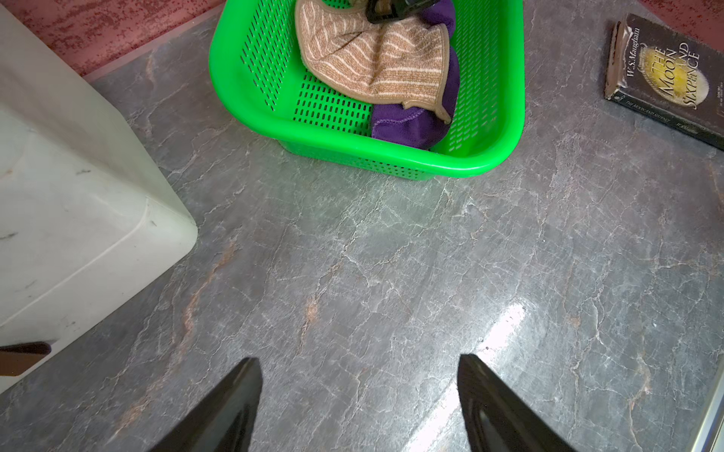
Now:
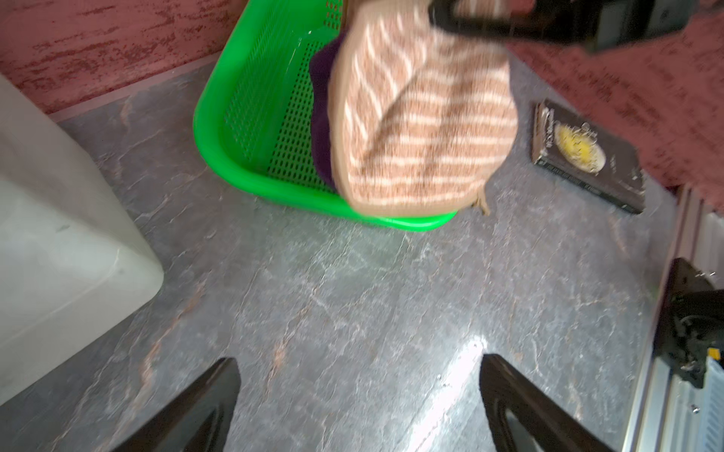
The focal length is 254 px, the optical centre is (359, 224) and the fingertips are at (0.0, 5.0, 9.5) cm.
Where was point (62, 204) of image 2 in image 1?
[82, 149]
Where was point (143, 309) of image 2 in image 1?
[182, 262]
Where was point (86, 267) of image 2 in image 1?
[117, 215]
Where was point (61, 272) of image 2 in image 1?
[91, 218]
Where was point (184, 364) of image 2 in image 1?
[221, 315]
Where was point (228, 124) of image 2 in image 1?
[246, 66]
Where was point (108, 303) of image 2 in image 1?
[146, 253]
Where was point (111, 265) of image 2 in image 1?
[142, 215]
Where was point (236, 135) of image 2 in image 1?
[257, 81]
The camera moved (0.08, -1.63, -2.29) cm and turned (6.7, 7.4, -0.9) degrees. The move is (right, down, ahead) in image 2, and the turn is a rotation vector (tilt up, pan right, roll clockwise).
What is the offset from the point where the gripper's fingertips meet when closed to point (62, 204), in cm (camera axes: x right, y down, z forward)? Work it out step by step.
In image 1: (82, 149)
Lens distortion: small
With the camera's turn undone = (82, 149) rotated by (-6.7, -7.4, 0.9) degrees = (10, 165)
Parallax in x = 10 - 62 = -52 px
Pixels from centre = 10 - 359 = -349 px
Depth = (focal length × move right - pixels from centre × move ahead) / parallax = (254 × 0.08 - (-349) × (-2.29)) / (-52) = (20.32 - 799.21) / (-52) = -778.89 / (-52) = 15.0 cm
Right of the camera ≈ -17.7 cm
Down from the camera ≈ -1.1 cm
Offset = (right, down, depth) - fingertips = (-17.7, -1.1, 15.0) - (0.0, 5.0, 9.5) = (-17.7, -6.1, 5.5) cm
Between the fingers? no
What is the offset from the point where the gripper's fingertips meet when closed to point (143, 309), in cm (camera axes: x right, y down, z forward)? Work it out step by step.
In image 1: (182, 262)
Lens distortion: small
With the camera's turn undone = (182, 262) rotated by (-6.7, -7.4, 0.9) degrees = (121, 296)
Parallax in x = 121 - 143 = -22 px
Pixels from centre = 121 - 359 = -238 px
Depth = (focal length × move right - pixels from centre × move ahead) / parallax = (254 × 0.08 - (-238) × (-2.29)) / (-22) = (20.32 - 545.02) / (-22) = -524.7 / (-22) = 23.9 cm
Right of the camera ≈ -20.4 cm
Down from the camera ≈ 7.5 cm
Offset = (right, down, depth) - fingertips = (-20.4, 7.5, 23.9) - (0.0, 5.0, 9.5) = (-20.4, 2.5, 14.4) cm
Between the fingers? no
